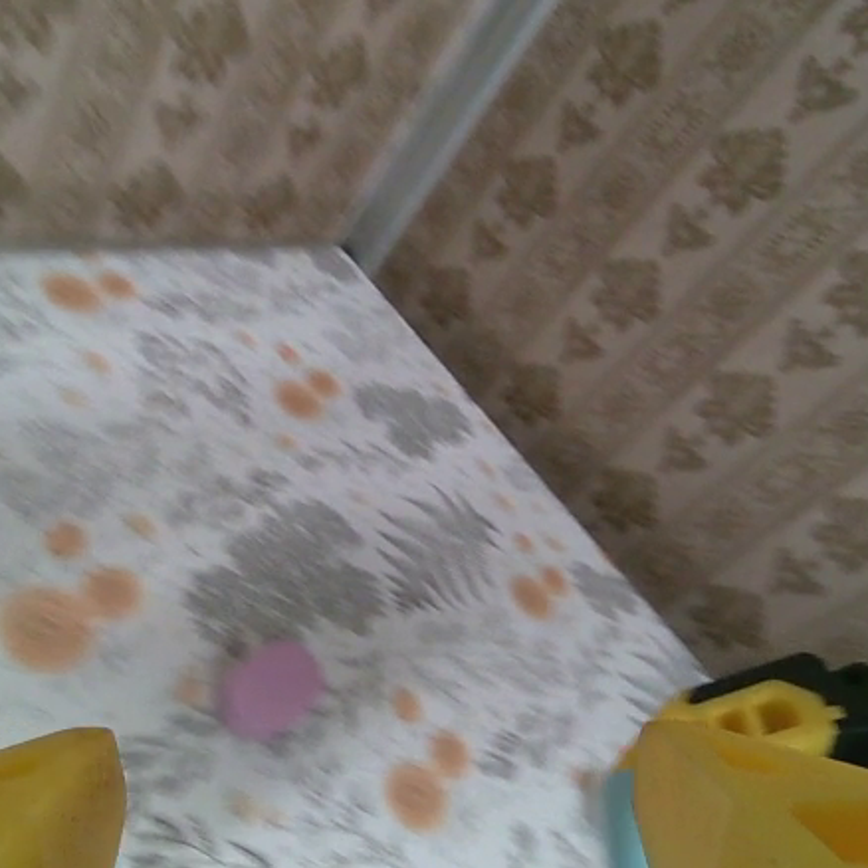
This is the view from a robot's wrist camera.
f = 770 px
(1) To slide the pink case at (272,688) away from the centre of the photo, which side of it should you push on, left or right?
Solution: right
(2) To set a cup down as far from the pink case at (272,688) as possible, which side of the image should it go on, right or left?
Solution: right
